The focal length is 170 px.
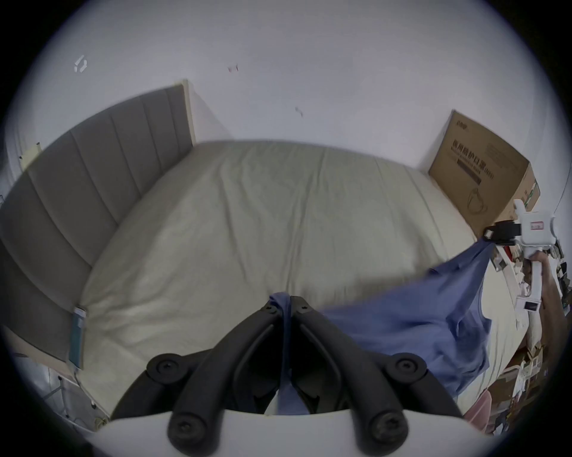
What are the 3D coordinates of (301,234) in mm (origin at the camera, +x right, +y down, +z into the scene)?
(36, 13, 395)

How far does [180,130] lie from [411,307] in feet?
3.468

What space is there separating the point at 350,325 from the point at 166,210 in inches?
21.48

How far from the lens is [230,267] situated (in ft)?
1.060

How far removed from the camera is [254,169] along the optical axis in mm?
586

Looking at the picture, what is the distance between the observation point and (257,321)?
0.079 m

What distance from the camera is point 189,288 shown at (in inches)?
11.15

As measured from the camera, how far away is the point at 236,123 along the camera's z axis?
0.755m

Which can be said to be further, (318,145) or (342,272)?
(318,145)

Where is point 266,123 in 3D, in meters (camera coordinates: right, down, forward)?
(-0.103, -0.544, 0.758)

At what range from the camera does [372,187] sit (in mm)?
569

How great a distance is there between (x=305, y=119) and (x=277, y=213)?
1.984 feet

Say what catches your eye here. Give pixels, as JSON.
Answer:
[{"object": "shirt", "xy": [403, 334]}, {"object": "grey padded headboard", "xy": [77, 174]}]

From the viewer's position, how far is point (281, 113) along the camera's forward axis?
71.7 centimetres

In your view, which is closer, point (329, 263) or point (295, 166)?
point (329, 263)

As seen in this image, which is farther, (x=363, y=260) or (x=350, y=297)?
(x=363, y=260)

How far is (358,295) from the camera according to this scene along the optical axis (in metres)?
0.300

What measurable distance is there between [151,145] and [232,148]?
378 mm
